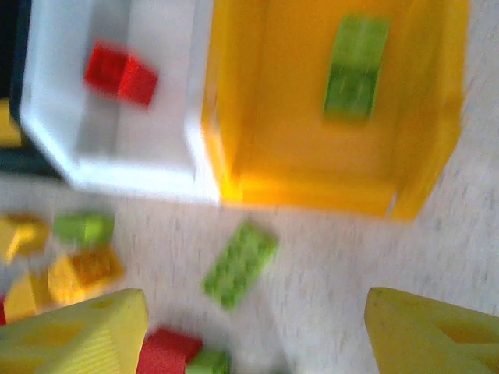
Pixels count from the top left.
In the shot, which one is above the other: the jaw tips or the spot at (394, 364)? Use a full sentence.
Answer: The jaw tips appear above the spot at (394, 364) in the shot.
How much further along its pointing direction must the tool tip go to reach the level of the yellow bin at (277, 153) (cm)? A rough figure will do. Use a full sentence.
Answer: Counting only the direction the gripper points, the yellow bin at (277, 153) is ahead of the jaw tips by 15 centimeters.
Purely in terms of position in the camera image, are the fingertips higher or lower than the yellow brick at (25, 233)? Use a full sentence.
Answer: The fingertips are lower in the camera image.
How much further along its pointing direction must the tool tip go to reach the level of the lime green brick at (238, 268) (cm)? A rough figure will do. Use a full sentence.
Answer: Counting only the direction the gripper points, the lime green brick at (238, 268) is ahead of the jaw tips by 11 centimeters.
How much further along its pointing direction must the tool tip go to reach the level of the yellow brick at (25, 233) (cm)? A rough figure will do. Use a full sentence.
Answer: Counting only the direction the gripper points, the yellow brick at (25, 233) is ahead of the jaw tips by 14 centimeters.
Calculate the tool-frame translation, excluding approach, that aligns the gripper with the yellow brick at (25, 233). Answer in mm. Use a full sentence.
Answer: To center the yellow brick at (25, 233) on the tool axis, the gripper moves 190 millimeters left and 71 millimeters down.
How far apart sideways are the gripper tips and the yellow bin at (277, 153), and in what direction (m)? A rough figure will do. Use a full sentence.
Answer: The left/right gap between the gripper fingers and the yellow bin at (277, 153) measures 0.02 meters right.
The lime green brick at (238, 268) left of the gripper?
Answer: yes
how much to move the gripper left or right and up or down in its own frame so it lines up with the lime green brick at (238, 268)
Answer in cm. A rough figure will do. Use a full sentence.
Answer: To center the lime green brick at (238, 268) on the tool axis, the gripper moves 1 centimeter left and 8 centimeters down.
